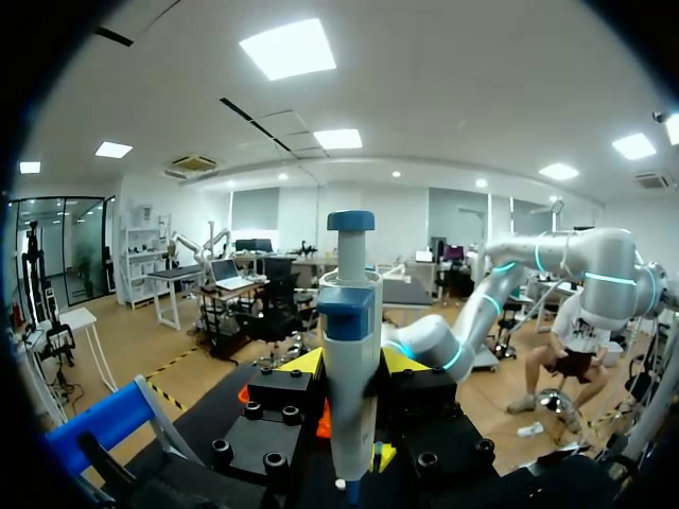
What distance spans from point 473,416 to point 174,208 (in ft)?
20.012

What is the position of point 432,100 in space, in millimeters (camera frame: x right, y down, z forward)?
(794, -1603, 1647)

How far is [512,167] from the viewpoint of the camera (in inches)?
110.92

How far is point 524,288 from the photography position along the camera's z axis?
10.753 ft

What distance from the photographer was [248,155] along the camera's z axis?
3.219 metres

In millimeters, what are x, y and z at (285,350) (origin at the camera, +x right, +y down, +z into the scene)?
(-710, 940, 2294)

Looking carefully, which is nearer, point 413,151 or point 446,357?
point 446,357

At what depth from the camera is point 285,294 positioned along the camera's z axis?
76.59 inches

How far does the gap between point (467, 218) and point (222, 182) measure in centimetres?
590.1

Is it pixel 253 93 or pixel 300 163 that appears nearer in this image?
pixel 253 93

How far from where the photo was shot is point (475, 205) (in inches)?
191.34

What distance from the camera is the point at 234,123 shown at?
205.1 cm

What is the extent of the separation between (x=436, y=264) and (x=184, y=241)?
4.670 metres

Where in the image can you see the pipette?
(349, 319)

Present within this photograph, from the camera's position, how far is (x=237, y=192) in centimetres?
539.3

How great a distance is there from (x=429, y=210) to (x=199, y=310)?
16.588 feet

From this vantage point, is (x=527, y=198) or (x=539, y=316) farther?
(x=527, y=198)

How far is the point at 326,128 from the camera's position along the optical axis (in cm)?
248.7
